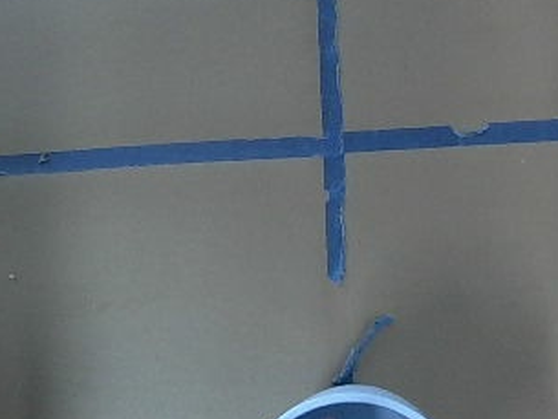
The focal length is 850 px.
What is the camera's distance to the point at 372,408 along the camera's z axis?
0.303 metres

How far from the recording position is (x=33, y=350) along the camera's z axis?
40.4cm

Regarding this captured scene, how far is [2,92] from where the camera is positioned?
41.6 cm

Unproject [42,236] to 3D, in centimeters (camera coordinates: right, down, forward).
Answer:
(-11.2, 1.3, 40.8)

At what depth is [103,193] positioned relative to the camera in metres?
0.406

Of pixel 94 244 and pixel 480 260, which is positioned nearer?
pixel 480 260

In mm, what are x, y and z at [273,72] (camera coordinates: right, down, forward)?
(-3, -65, 399)

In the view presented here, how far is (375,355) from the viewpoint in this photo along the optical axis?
38.2cm

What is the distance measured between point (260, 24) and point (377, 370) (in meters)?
0.169

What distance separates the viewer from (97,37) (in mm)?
412

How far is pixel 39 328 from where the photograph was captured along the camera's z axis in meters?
0.405

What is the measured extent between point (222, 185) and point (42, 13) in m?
0.124

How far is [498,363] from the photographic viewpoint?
375 mm

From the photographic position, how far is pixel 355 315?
0.385 metres

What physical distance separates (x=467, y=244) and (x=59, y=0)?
228 millimetres

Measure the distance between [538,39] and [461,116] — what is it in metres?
0.049

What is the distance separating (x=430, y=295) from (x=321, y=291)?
0.049 m

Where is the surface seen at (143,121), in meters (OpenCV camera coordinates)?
(-0.064, -0.042, 0.406)

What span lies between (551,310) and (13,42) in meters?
0.283

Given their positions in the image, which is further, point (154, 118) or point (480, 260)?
point (154, 118)
